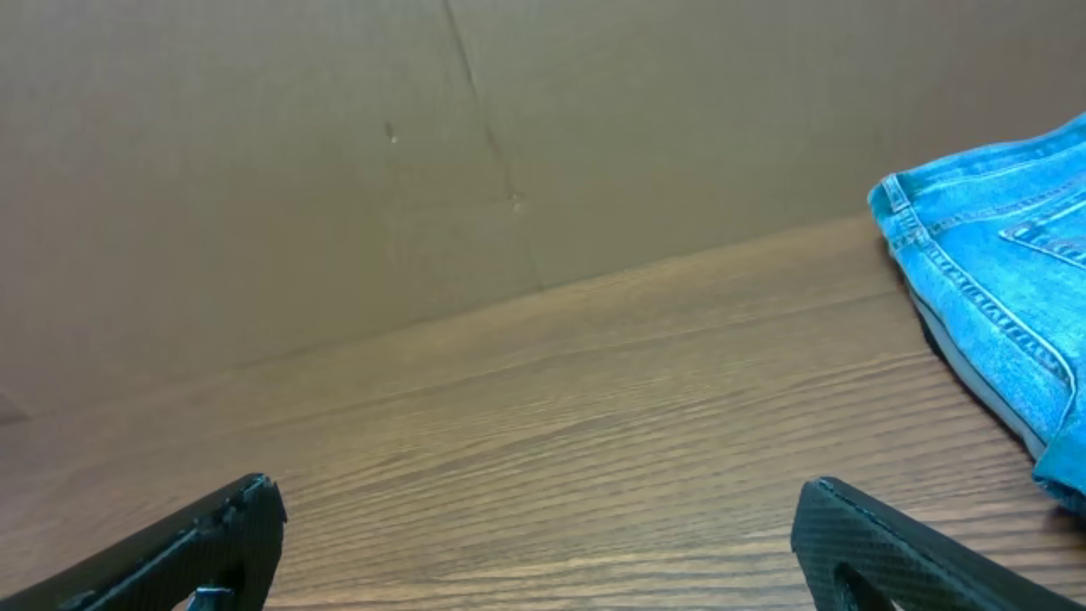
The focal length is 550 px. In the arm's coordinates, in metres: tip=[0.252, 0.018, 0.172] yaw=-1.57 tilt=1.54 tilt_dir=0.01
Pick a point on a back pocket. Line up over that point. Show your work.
Back pocket: at (1049, 231)
Going straight down, the gripper lands: below the picture
Offset right in the picture ≈ 0.310 m
Offset up in the picture ≈ 0.280 m
Picture right, in the arm's axes = (cos(yaw), sin(yaw)) = (cos(-1.57), sin(-1.57)) = (0.001, -1.000)
Picture up, in the arm's axes = (-sin(yaw), cos(yaw)) = (1.000, 0.001)
Move = offset right · picture right + offset up · picture up = 0.310 · (0.001, -1.000) + 0.280 · (1.000, 0.001) = (0.280, -0.310) m
New position = tip + move = (0.252, 0.018) + (0.280, -0.310) = (0.532, -0.292) m
Distance to move = √(0.280² + (-0.310)²) = 0.418 m
Lined up before moving (within 0.02 m)? 0.418 ≥ 0.02, so no
